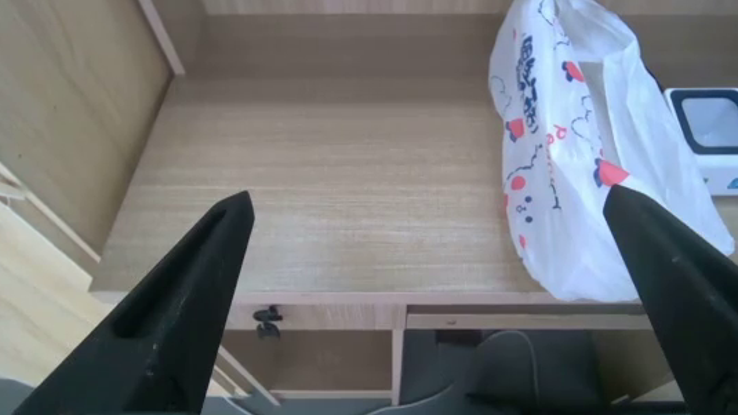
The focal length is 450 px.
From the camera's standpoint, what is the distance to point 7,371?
2.767 ft

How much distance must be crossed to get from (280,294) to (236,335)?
31.5 cm

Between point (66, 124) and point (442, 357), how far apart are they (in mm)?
813

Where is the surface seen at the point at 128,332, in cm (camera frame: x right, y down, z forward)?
(-4.3, 2.3, 8.3)

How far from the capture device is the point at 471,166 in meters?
0.471

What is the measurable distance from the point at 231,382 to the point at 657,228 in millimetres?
878

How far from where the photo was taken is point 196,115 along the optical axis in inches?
20.42

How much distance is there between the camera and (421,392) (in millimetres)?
933

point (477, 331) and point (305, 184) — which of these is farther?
point (477, 331)

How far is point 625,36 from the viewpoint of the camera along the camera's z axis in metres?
0.429

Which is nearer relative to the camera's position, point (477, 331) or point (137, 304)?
point (137, 304)

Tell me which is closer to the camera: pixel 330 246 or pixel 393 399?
pixel 330 246

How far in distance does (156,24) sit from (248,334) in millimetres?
451

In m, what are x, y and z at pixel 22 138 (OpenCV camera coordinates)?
(-0.267, -0.053, 0.359)

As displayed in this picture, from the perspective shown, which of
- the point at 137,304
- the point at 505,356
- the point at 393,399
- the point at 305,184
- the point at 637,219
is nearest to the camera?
the point at 137,304

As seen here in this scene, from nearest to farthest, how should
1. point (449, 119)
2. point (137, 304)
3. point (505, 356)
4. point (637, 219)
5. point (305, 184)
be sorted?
point (137, 304)
point (637, 219)
point (305, 184)
point (449, 119)
point (505, 356)

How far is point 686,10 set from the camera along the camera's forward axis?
61.6 cm

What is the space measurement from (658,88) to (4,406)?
128.1cm

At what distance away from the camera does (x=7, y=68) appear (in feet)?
1.127

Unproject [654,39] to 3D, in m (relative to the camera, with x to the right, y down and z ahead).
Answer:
(0.382, -0.225, 0.598)

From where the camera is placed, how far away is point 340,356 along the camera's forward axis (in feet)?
2.879

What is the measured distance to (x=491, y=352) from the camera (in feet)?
3.193
